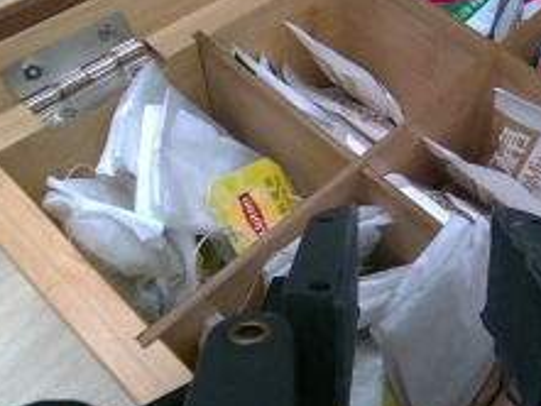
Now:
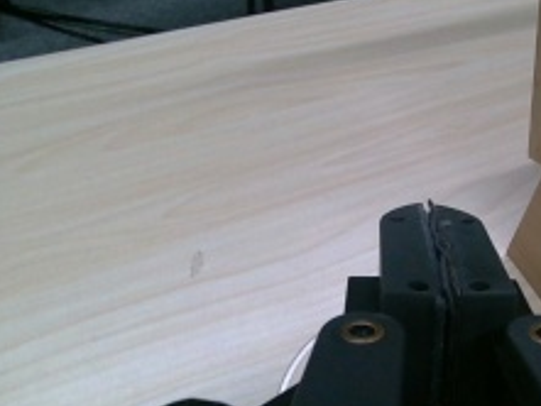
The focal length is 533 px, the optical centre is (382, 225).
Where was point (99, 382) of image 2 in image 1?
out of view
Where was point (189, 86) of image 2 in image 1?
out of view
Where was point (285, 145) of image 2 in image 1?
out of view
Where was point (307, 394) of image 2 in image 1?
on the gripper
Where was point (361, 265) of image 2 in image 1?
out of view
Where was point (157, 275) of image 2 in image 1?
out of view
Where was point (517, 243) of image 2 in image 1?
hidden
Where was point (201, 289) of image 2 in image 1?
out of view
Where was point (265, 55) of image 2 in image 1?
out of view
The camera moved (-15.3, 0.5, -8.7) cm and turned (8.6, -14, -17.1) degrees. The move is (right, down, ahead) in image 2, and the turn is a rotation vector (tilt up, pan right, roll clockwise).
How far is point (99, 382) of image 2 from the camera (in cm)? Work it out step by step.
Match in image 1: out of view, so can't triangulate
Depth ≈ 24.5 cm
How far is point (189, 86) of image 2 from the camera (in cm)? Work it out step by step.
Match in image 1: out of view, so can't triangulate
Depth ≈ 37.9 cm
